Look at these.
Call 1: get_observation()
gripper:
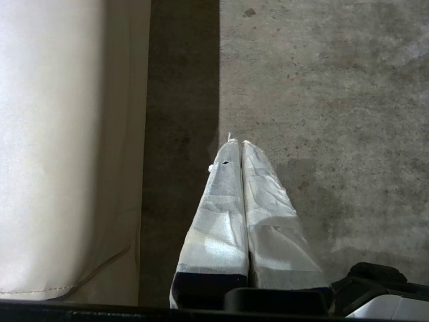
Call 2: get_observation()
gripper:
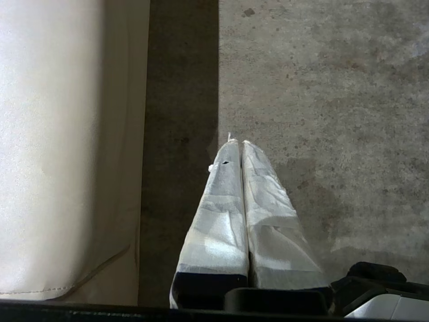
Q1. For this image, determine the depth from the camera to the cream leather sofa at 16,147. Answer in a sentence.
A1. The cream leather sofa at 16,147 is at a depth of 183 mm.

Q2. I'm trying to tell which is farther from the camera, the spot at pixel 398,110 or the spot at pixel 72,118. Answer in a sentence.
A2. Given the spot at pixel 398,110 and the spot at pixel 72,118, the farther one from the lens is the spot at pixel 398,110.

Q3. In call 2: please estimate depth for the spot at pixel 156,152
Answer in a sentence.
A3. The spot at pixel 156,152 has a depth from the camera of 617 mm.

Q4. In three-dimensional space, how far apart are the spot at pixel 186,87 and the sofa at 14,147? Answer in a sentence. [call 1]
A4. The sofa at 14,147 lies at a distance from the spot at pixel 186,87 of about 483 mm.

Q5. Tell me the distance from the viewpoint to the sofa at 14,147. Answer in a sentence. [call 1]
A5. As far as I can tell, the sofa at 14,147 is 184 mm from the camera.

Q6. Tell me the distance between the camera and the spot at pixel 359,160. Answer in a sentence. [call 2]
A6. The z-distance from the camera to the spot at pixel 359,160 is 635 mm.

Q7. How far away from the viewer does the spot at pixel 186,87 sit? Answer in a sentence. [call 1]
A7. Looking through the camera, the spot at pixel 186,87 is about 638 mm away.

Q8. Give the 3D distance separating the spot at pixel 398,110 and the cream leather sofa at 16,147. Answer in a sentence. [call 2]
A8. The spot at pixel 398,110 and the cream leather sofa at 16,147 sit about 723 mm from each other.

